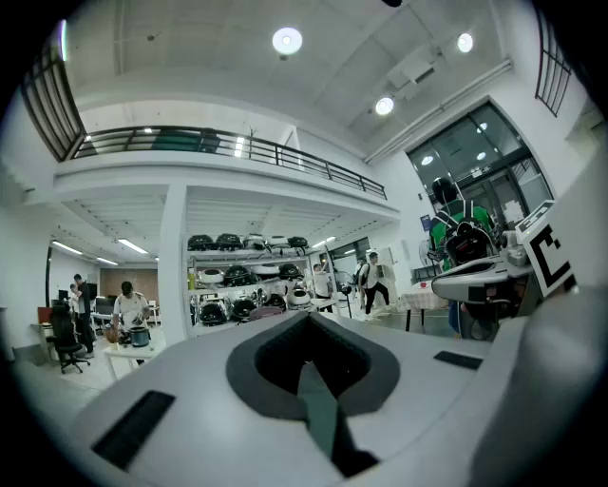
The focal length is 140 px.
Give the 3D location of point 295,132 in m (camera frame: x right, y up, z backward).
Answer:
(-0.290, 2.908, -3.329)

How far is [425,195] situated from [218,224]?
5884 millimetres

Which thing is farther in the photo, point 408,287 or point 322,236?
point 322,236

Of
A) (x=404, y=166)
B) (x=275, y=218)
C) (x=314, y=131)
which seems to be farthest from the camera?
(x=404, y=166)

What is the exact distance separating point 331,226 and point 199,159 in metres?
4.010

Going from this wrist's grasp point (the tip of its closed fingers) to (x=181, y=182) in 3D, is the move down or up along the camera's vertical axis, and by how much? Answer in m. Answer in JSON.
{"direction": "up", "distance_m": 0.754}

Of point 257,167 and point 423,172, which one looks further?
point 423,172

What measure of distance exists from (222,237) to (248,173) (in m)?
0.972

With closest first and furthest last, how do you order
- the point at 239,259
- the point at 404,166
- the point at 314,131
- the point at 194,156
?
the point at 194,156 → the point at 239,259 → the point at 314,131 → the point at 404,166

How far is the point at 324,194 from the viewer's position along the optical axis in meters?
2.563

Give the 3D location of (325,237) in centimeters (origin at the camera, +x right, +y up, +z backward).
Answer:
(68.5, 13.0, -523.1)

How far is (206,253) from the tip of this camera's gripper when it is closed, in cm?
170.5

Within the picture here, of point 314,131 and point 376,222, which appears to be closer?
point 314,131

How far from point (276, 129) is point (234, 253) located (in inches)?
152.81

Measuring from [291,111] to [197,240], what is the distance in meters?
3.909

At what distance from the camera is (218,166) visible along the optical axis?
5.164ft

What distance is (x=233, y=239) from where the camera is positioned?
1583 mm

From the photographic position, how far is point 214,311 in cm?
143.1

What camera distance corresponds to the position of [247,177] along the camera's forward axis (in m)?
1.825

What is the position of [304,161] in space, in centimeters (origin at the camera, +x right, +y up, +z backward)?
(-4.7, 167.3, -279.5)

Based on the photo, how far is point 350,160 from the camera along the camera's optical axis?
4400 millimetres

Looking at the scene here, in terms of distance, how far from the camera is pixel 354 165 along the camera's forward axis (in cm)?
444.1

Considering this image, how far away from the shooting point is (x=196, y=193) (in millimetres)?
1520

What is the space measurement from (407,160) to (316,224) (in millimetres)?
3946

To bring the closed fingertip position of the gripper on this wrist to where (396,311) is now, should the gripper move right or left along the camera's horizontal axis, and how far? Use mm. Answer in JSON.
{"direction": "right", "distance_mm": 2233}

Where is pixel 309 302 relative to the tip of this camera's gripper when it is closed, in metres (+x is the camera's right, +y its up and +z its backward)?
(0.028, -0.829, -1.835)

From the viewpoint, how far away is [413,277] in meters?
3.688
